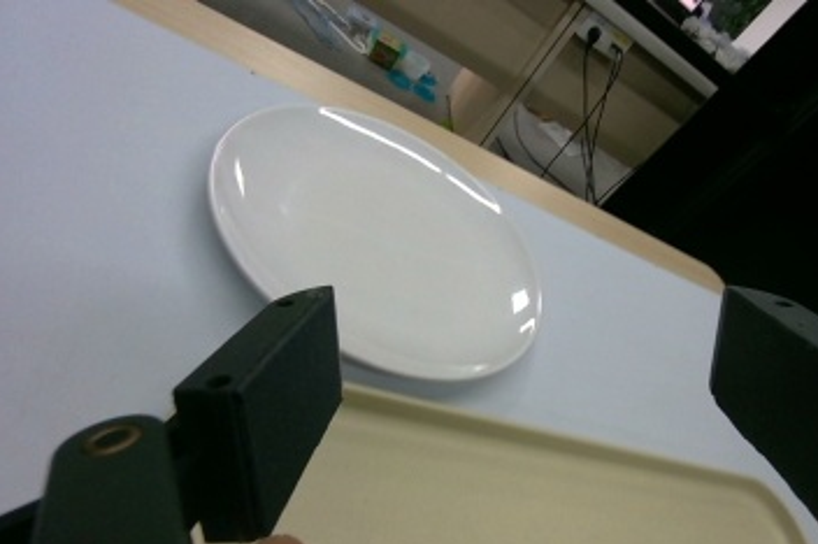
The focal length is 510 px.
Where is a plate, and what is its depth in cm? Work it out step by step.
Pixel: (349, 210)
Opposite edges: (227, 133), (526, 350)
Size in pixels = sqrt((526 - 227)**2 + (350 - 133)**2) = 369 px
True size ~ 19.6 cm
Distance from the camera = focal length * true size / size in pixels = 510 * 19.6 / 369 = 27.1 cm
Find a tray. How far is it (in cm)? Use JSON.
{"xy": [435, 482], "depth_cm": 21.8}
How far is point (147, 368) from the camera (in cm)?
18.0
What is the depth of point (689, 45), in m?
1.058
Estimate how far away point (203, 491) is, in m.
0.065
